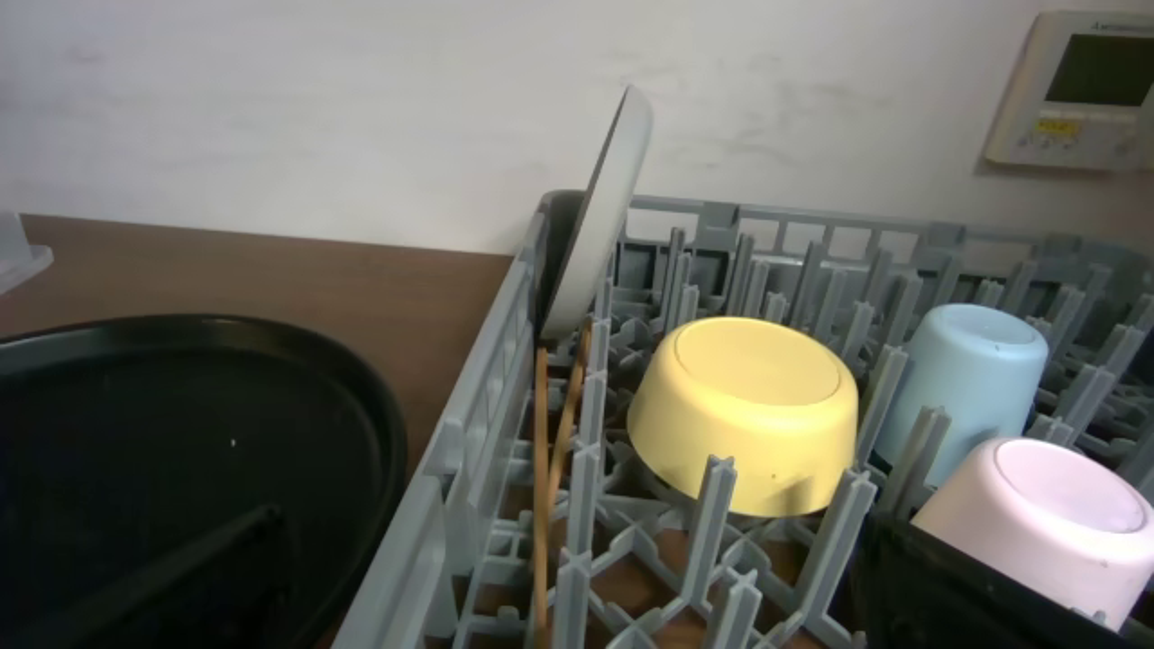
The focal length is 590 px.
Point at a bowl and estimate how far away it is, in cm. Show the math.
Position in the image: (749, 406)
Edges: (643, 378), (853, 453)
Apparent size = √((853 − 643)² + (453 − 378)²) = 223 px
Physical size ≈ 10.3 cm
Depth = focal length × physical size / apparent size = 590 × 10.3 / 223 = 27.3 cm
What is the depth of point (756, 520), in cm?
30.2
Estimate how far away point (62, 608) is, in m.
0.258
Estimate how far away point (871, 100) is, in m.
0.545
